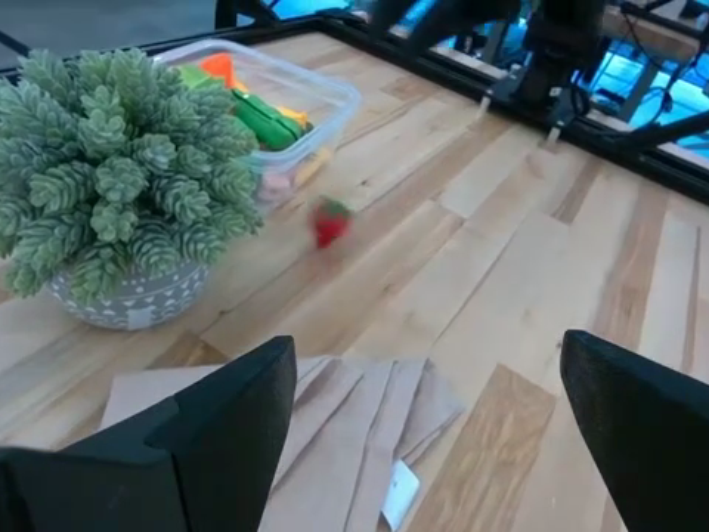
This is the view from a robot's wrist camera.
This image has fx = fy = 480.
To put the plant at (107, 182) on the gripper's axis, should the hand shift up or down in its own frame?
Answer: Up
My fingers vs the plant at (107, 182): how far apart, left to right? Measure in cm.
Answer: Left by 12.7 centimeters
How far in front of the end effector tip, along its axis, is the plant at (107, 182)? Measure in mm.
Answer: 105 millimeters
